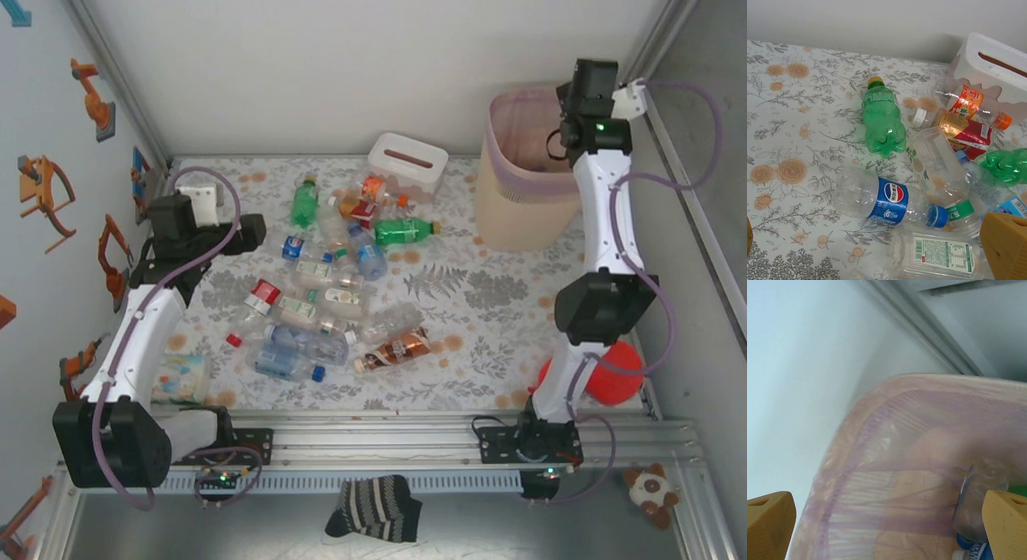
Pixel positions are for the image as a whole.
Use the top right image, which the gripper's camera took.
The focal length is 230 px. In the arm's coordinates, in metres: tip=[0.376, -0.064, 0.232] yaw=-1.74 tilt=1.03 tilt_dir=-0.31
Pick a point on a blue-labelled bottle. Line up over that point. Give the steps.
Blue-labelled bottle: pixel (890, 201)
Going straight down, the gripper lands at: (825, 265)
Gap right in the picture ≈ 0.069 m
Gap up in the picture ≈ 0.066 m
Picture right, in the arm's axes = (cos(yaw), sin(yaw)) = (cos(-1.74), sin(-1.74)) = (-0.168, -0.986)
Picture up, in the arm's axes = (-sin(yaw), cos(yaw)) = (0.986, -0.168)
Move = gap right × picture right + gap up × picture up = 0.069 × (-0.168, -0.986) + 0.066 × (0.986, -0.168) = (0.053, -0.079) m
Target = tip + move = (0.376, -0.064) + (0.053, -0.079) = (0.429, -0.143) m
Length of the move = √(0.053² + (-0.079)²) = 0.095 m
Lined up already (within 0.02 m)? 0.095 ≥ 0.02, so no
